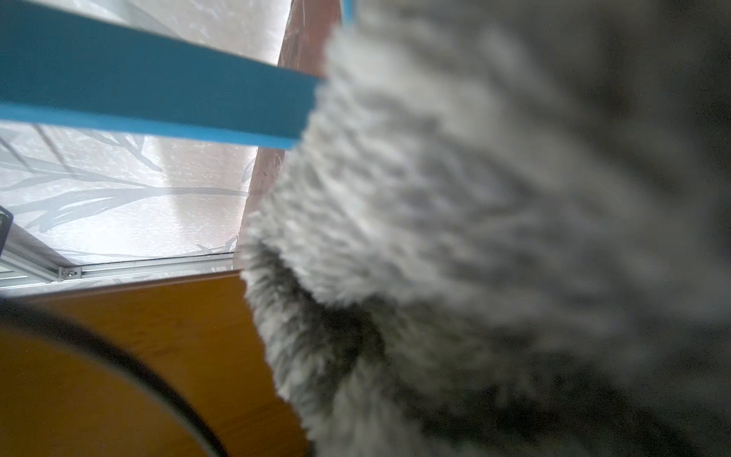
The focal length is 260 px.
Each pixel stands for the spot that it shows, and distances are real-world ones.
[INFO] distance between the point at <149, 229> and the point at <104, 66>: 26 inches
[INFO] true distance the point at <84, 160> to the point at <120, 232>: 10 inches
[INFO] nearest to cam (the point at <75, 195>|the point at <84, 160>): the point at <84, 160>
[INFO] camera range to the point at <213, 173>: 17 inches
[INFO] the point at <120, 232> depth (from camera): 21 inches
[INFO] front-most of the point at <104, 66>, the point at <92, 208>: the point at <104, 66>
